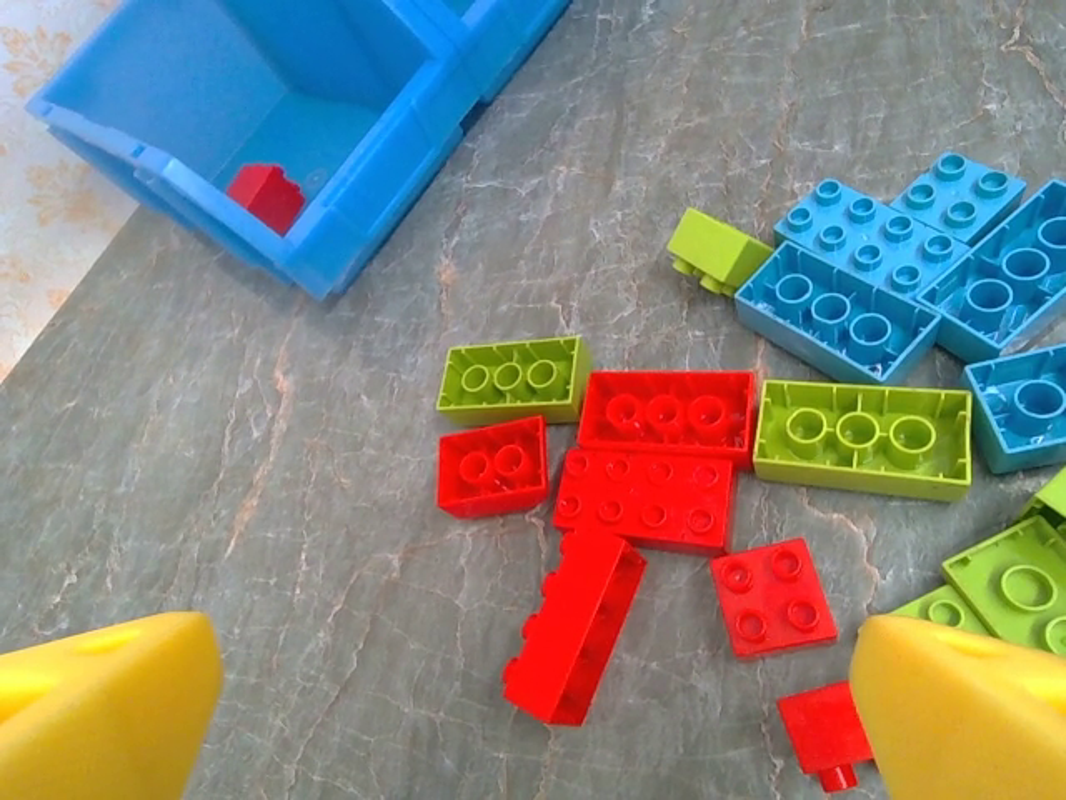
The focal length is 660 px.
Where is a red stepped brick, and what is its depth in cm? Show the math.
Pixel: (557, 670)
Edge pixels: (534, 718), (608, 537)
Size in pixels = √((608 − 534)² + (718 − 537)²) = 196 px
True size ≈ 6.2 cm
Depth = focal length × true size ÷ size in pixels = 660 × 6.2 ÷ 196 = 20.9 cm
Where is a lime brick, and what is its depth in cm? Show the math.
Pixel: (502, 382)
Edge pixels: (441, 382), (586, 379)
Size in pixels = √((586 − 441)² + (382 − 379)²) = 145 px
True size ≈ 6.6 cm
Depth = focal length × true size ÷ size in pixels = 660 × 6.6 ÷ 145 = 30.0 cm
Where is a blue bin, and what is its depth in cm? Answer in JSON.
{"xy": [350, 92], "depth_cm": 45.0}
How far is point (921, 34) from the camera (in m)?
0.304
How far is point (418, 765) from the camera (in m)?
0.247
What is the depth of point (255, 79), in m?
0.491
